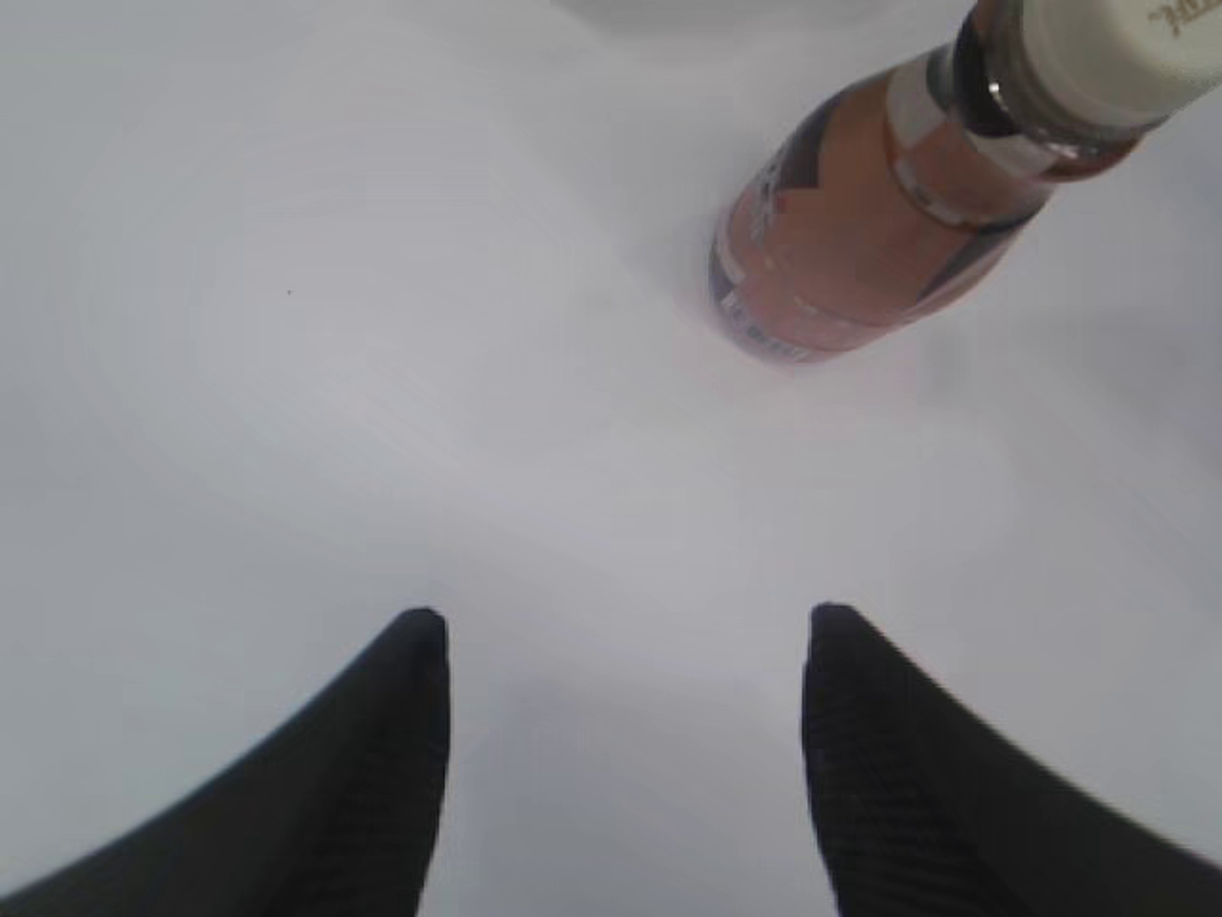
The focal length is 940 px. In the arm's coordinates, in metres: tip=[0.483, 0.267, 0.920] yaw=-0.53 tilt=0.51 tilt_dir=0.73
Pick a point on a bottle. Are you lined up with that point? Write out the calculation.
Bottle: at (905, 186)
Where the gripper would land: (530, 597)
Gap right in the picture ≈ 0.062 m
Gap up in the picture ≈ 0.086 m
Picture right, in the arm's axes = (cos(yaw), sin(yaw)) = (cos(-0.53), sin(-0.53)) = (0.863, -0.506)
Picture up, in the arm's axes = (-sin(yaw), cos(yaw)) = (0.506, 0.863)
Move = gap right × picture right + gap up × picture up = 0.062 × (0.863, -0.506) + 0.086 × (0.506, 0.863) = (0.097, 0.043) m
Goal = tip + move = (0.483, 0.267) + (0.097, 0.043) = (0.580, 0.310) m
Length of the move = √(0.097² + 0.043²) = 0.106 m
Lined up (within 0.02 m)? 0.106 ≥ 0.02, so no
